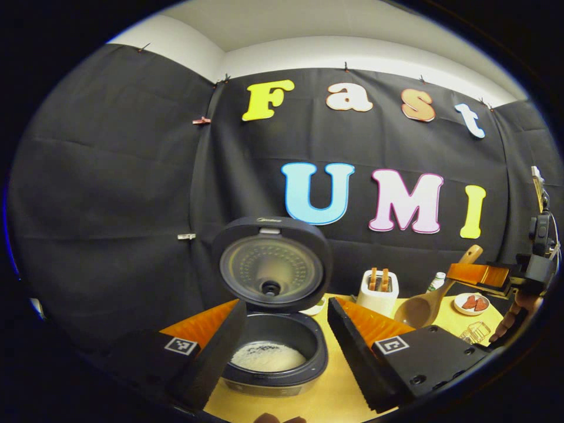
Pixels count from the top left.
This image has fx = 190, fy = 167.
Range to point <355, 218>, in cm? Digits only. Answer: 78.5
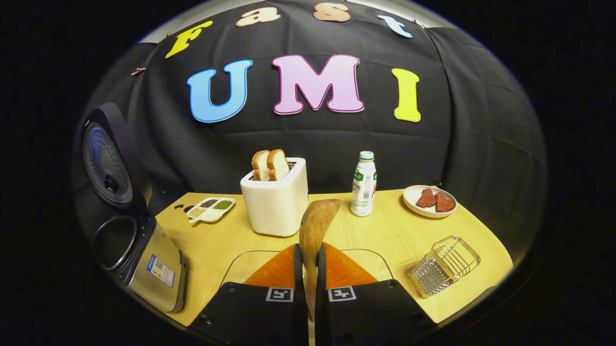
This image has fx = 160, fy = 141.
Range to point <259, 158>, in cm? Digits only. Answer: 36.4
